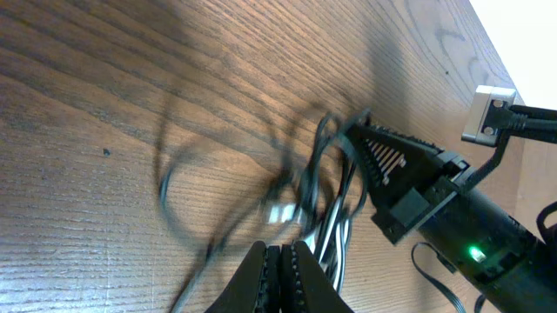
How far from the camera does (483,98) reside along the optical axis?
0.19m

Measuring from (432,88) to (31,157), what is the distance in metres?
0.44

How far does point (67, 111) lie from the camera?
13.7cm

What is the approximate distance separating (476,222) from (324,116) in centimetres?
14.1

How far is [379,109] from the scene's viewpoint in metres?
0.31

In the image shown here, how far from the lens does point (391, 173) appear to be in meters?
0.24

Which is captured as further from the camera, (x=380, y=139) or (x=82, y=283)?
(x=380, y=139)

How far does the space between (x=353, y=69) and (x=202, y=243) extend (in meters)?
0.21

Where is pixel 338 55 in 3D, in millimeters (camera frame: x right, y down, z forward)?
(54, -94, 262)

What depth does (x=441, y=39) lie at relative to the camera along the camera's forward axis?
0.41 meters

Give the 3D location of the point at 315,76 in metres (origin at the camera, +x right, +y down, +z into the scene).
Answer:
(0.030, -0.070, 0.245)

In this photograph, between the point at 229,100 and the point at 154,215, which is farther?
the point at 229,100

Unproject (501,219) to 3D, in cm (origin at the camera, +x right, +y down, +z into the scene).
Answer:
(15.5, 4.4, 19.5)

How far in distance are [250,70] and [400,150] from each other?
0.440 feet

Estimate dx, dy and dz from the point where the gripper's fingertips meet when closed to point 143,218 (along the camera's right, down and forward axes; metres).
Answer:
(-0.079, 0.002, 0.069)

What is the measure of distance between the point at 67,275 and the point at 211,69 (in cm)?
14.0

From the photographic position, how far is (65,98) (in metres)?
0.14

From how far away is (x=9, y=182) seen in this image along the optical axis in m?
0.13

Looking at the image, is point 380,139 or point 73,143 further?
point 380,139

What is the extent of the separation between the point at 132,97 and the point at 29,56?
45mm

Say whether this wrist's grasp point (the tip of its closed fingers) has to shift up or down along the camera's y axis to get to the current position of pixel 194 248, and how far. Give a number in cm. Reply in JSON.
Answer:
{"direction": "down", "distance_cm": 2.7}

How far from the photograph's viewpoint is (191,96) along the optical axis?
176 millimetres

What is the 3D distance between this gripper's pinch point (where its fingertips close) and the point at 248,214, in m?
0.12

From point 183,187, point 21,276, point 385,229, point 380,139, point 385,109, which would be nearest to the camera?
point 21,276

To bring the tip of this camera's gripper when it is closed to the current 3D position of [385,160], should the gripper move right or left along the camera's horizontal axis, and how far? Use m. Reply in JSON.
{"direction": "right", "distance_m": 0.091}

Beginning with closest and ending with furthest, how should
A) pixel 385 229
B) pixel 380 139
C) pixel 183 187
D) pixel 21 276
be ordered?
1. pixel 21 276
2. pixel 183 187
3. pixel 385 229
4. pixel 380 139

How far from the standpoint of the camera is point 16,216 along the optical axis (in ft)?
0.42
